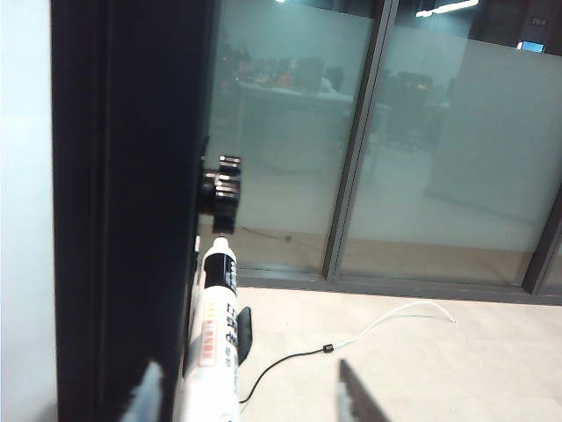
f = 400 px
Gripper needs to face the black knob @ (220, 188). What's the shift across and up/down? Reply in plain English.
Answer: Needs 0.3 in left and 1.3 in up to point at the black knob @ (220, 188).
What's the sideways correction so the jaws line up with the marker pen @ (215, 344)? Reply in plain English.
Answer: 0.5 in left.
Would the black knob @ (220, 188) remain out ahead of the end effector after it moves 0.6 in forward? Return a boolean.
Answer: True
